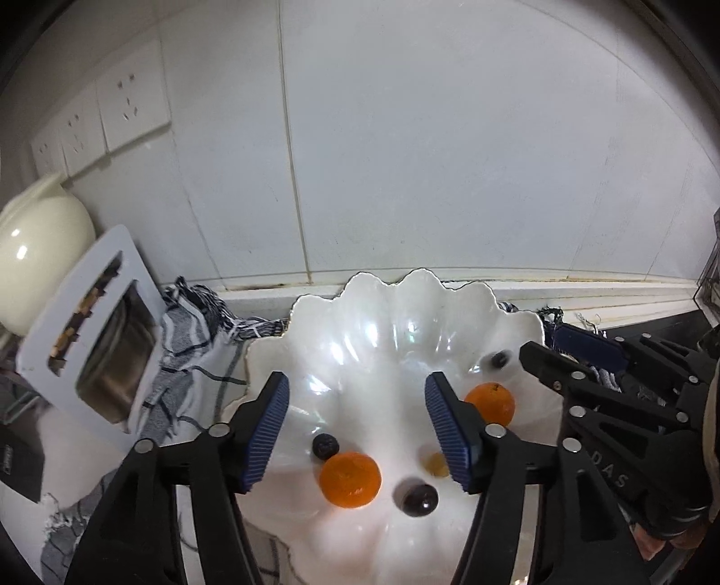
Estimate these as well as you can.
> How much distance separates the camera from the spot at (281, 82)? Use mm.
158 mm
> In three-dimensional space, how far apart are the spot at (199, 399) and the spot at (520, 142)? Use mm.
397 mm
> Distance of the spot at (299, 481) from the lens? Use mm.
175 mm
